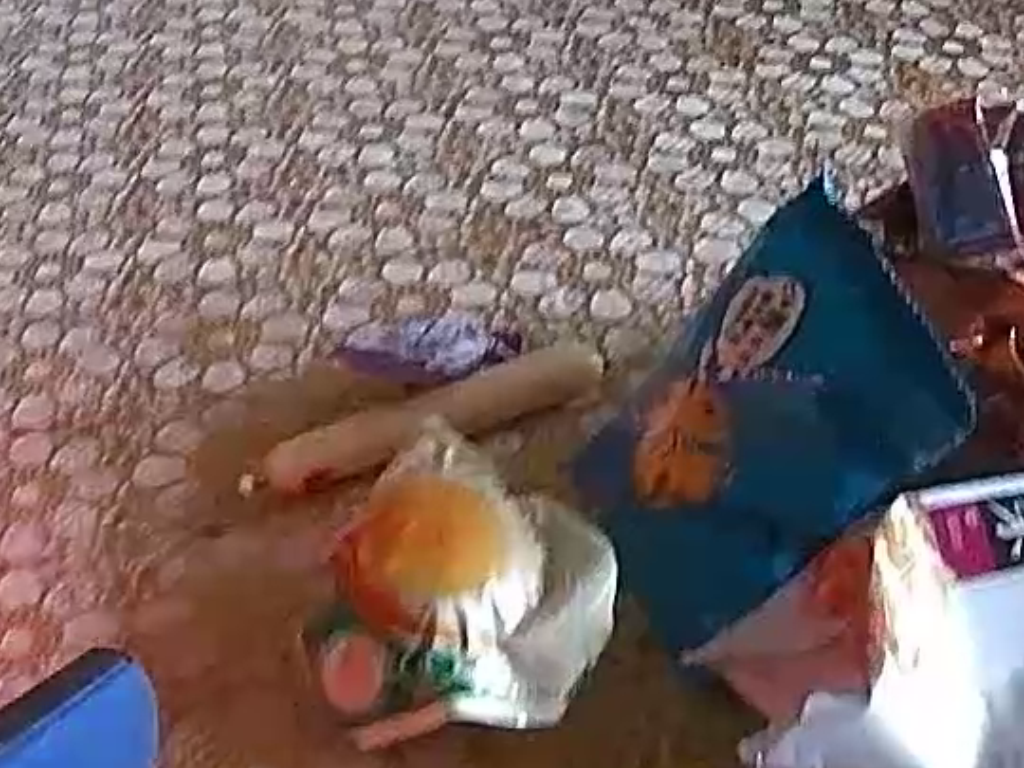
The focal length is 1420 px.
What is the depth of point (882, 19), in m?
0.474
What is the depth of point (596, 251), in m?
0.369
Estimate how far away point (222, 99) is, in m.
0.440
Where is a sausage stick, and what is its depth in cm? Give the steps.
Position in the image: (560, 372)
Opposite edges: (244, 485), (599, 359)
Apparent span = √((599 - 244)² + (485 - 359)²) = 377 px
Real span ≈ 8.4 cm
Distance from the camera = focal length · real span / apparent span = 1420 · 8.4 / 377 = 31.6 cm
